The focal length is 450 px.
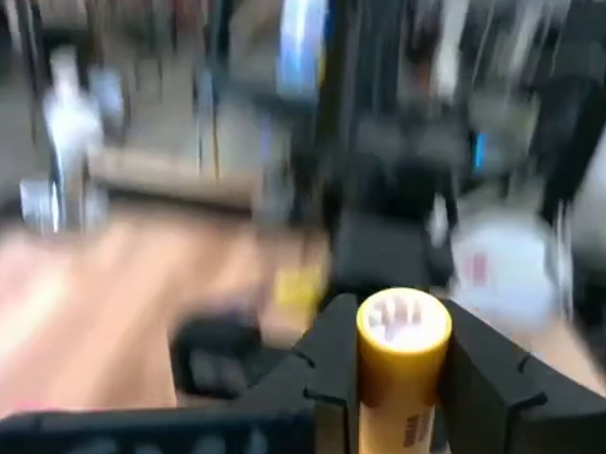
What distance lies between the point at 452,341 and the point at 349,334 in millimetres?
21

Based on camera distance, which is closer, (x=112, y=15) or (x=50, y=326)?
(x=50, y=326)

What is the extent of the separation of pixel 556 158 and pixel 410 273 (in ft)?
1.667

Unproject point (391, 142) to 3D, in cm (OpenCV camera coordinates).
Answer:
(4.9, -4.6, 24.0)

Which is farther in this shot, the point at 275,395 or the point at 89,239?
the point at 89,239

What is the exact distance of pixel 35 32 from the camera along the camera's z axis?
10.892 ft

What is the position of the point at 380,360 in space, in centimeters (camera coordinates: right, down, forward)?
(1.5, 2.6, 8.4)

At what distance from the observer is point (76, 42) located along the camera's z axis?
3.418m

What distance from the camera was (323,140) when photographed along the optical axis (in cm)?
57.5

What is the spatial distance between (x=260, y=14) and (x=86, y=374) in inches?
36.68

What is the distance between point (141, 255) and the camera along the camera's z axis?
22.32 inches

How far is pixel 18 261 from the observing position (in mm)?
528

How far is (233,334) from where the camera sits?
8.52 inches

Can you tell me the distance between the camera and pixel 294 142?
24.19 inches

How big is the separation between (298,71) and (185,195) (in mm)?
359

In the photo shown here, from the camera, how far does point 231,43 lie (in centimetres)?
99.4

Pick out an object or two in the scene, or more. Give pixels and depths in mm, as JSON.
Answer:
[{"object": "yellow marker", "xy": [401, 359], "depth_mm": 81}]

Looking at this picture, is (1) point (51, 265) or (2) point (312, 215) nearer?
(1) point (51, 265)
